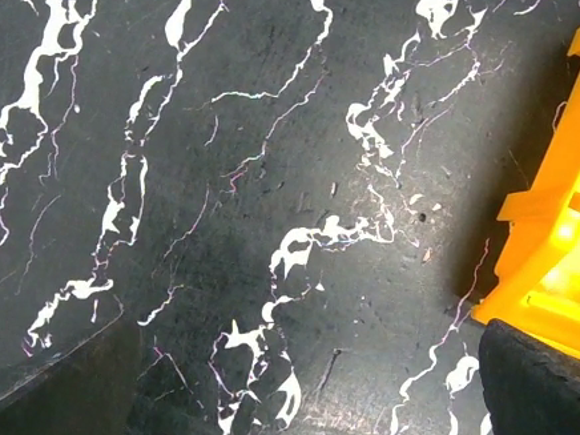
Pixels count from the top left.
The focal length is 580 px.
The marble table at pixel (27,137) appears at a camera distance of 292 mm.
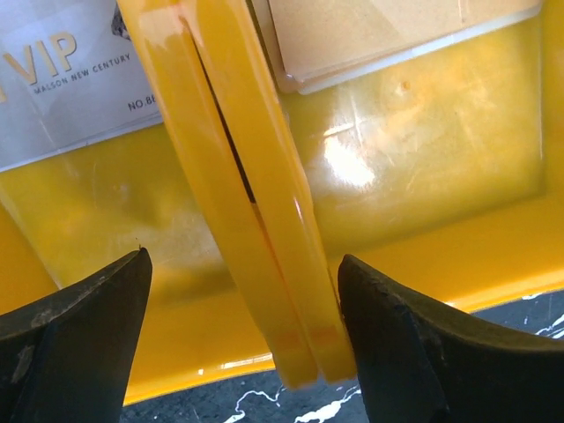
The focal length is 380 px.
The surface at (139,404) appears at a camera distance of 213 mm.
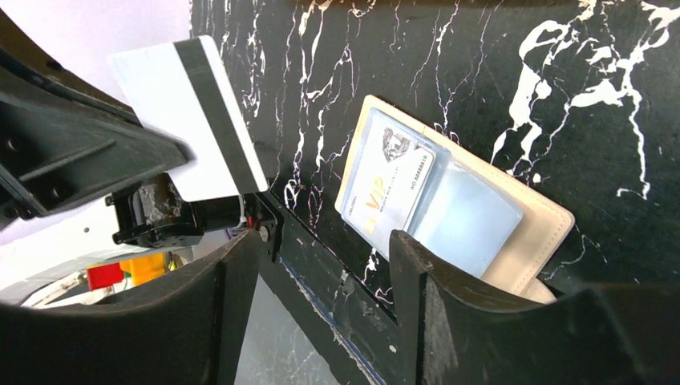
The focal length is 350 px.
The silver-grey credit card printed VIP at pixel (389,183) appears at a camera distance of 241 mm.
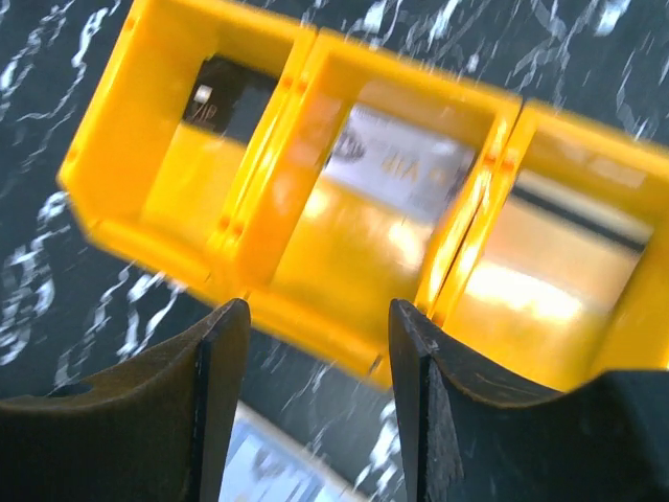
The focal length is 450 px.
The black card at pixel (229,94) appears at a camera distance of 345 mm.
